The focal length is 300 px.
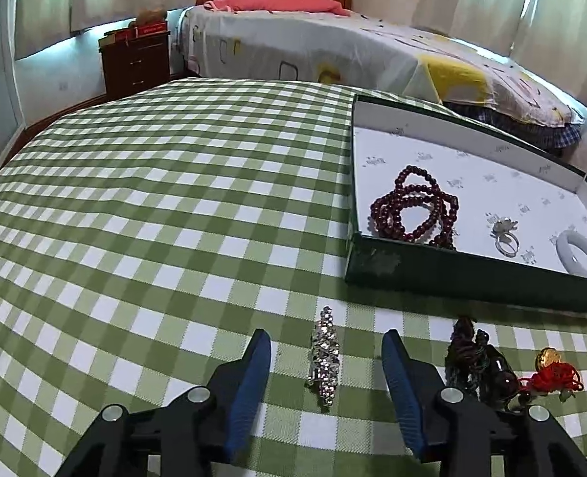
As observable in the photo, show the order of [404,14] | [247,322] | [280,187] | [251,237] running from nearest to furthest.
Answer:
[247,322]
[251,237]
[280,187]
[404,14]

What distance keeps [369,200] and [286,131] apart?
0.121 m

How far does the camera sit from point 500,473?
0.254 ft

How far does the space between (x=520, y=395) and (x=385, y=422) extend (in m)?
0.076

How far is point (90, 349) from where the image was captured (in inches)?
4.53

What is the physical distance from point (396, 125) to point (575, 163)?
1685 millimetres

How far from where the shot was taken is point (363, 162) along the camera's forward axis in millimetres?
239

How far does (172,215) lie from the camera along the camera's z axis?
0.183 metres

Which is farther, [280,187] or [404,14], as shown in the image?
[404,14]

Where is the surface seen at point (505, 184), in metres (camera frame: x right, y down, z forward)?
(0.212, -0.060, 0.247)

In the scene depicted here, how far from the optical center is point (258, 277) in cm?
15.2

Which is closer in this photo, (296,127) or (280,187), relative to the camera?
(280,187)

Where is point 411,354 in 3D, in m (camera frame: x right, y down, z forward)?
(0.054, 0.054, 0.124)

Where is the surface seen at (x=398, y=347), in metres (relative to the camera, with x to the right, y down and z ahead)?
(0.036, 0.038, 0.096)

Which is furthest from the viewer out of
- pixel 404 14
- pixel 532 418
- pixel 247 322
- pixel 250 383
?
pixel 404 14

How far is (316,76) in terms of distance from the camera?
639 millimetres

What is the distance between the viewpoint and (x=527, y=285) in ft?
0.421

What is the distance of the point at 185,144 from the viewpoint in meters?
0.249

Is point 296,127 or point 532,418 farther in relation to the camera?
point 296,127

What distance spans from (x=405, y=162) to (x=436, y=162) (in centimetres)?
3.5

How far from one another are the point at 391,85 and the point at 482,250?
16.06 inches

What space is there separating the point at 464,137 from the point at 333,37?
0.449 meters

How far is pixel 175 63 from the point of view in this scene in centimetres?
183.2
